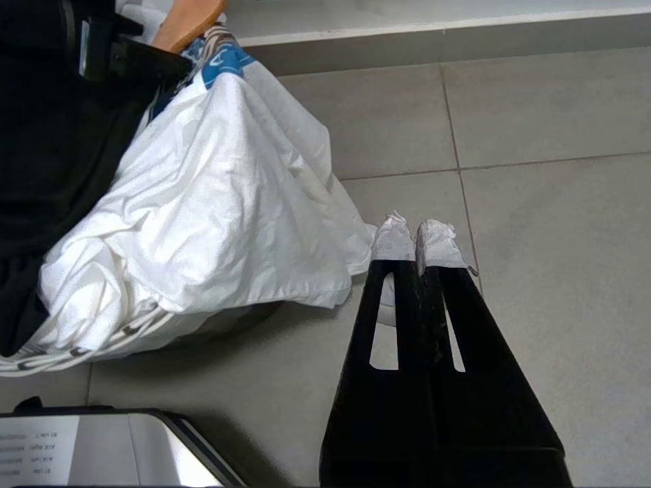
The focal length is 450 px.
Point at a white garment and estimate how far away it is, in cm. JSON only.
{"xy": [224, 228], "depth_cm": 35.5}
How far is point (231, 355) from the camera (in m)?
0.69
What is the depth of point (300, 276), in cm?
50.0
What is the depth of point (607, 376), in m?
0.67
